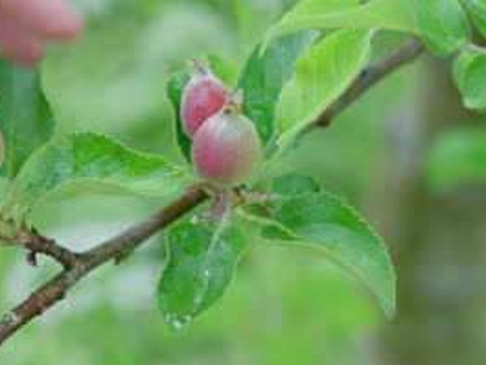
Prompt: At what distance from the camera does the unripe apple near (227, 148) appear?
Response: 42.4 cm

Prompt: How wide does the unripe apple near (227, 148) measure?
Response: 1.6 cm

